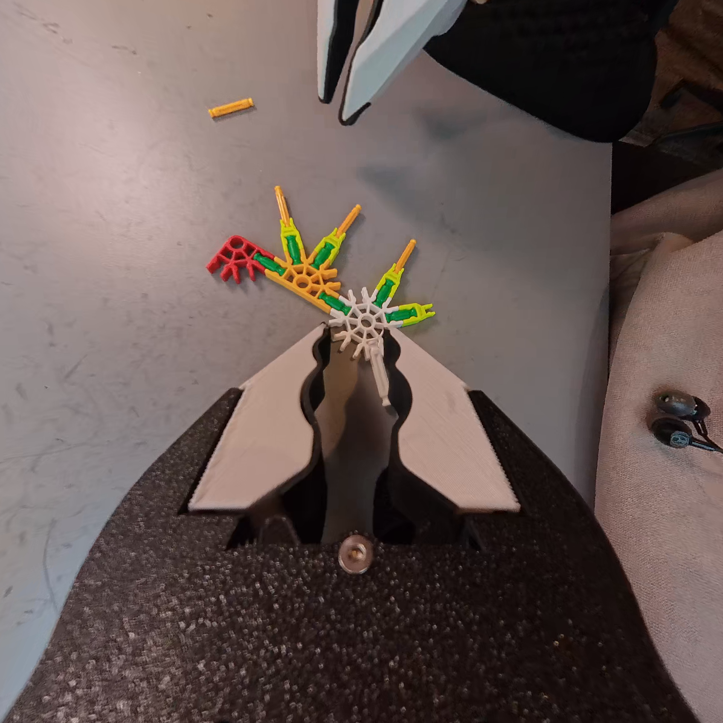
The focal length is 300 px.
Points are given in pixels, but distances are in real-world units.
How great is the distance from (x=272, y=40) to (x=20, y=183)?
0.544ft

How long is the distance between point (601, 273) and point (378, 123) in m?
0.171

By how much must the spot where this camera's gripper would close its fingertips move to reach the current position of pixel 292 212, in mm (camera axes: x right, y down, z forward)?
(-38, -68, 15)

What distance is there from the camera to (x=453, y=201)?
0.188 meters

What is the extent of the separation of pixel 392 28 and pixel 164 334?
0.535 feet

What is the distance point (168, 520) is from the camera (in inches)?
2.39

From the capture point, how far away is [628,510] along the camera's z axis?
0.448 feet

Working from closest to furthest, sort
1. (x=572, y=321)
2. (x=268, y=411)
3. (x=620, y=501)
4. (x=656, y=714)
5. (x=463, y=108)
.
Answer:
(x=656, y=714) < (x=268, y=411) < (x=620, y=501) < (x=572, y=321) < (x=463, y=108)

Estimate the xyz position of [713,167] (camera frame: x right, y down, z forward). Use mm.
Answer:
(1458, -804, 1257)

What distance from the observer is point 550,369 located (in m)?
0.173

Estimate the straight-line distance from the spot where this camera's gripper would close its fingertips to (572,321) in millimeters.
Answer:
131

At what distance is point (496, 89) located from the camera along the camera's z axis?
0.210 m

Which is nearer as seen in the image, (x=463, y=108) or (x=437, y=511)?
(x=437, y=511)

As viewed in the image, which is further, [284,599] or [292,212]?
[292,212]

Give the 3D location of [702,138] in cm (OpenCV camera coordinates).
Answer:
(142.8, -93.5, 127.1)

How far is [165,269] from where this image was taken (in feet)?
0.491

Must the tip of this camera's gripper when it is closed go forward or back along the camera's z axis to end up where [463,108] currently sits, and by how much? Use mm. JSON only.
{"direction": "forward", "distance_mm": 53}

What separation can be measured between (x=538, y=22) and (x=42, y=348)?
34.7 centimetres

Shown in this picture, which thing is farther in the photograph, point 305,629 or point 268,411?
point 268,411

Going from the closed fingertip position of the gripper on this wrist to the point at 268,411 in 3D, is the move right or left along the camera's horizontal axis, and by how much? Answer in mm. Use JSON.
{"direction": "left", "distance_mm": 27}

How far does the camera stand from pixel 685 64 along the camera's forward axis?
138.8cm

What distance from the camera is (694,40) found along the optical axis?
1438 mm

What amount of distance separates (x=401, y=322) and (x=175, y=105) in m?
0.176

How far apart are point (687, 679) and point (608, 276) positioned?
0.195 meters

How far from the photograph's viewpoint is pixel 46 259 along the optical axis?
0.464ft

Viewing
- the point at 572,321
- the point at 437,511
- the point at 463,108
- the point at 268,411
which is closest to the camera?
the point at 437,511

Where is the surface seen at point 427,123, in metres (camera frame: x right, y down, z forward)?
(0.043, -0.155, 0.198)
